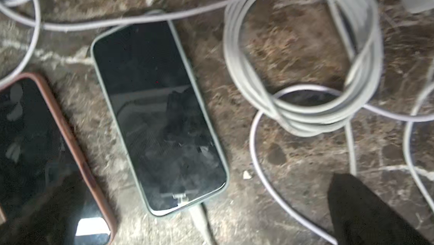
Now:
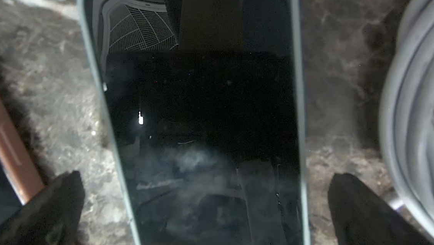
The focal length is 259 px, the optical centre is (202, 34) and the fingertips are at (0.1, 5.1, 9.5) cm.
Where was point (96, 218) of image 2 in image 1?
[111, 170]
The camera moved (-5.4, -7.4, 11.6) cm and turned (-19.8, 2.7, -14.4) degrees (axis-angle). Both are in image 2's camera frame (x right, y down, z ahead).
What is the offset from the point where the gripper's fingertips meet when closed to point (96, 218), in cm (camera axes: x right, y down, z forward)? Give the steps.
Same point in image 1: (111, 170)
Lens distortion: small
Without the rotation = (111, 170) rotated by (19.8, -2.7, 14.4) degrees = (88, 47)
Parallax in y = 47 - 218 = -171 px
Pixels from centre = 47 - 34 = 13 px
Depth = (focal length × move down - pixels from centre × move ahead) / parallax = (259 × (-7.4) - 13 × 11.6) / (-171) = (-1916.6 - 150.8) / (-171) = -2067.4 / (-171) = 12.1 cm
Right of the camera ≈ -4.9 cm
Down from the camera ≈ 8.0 cm
Offset = (right, down, depth) - fingertips = (-4.9, 8.0, 12.1) - (0.1, 5.1, 9.5) = (-5.0, 2.9, 2.6) cm
Would the fingertips close on that exact spot? no
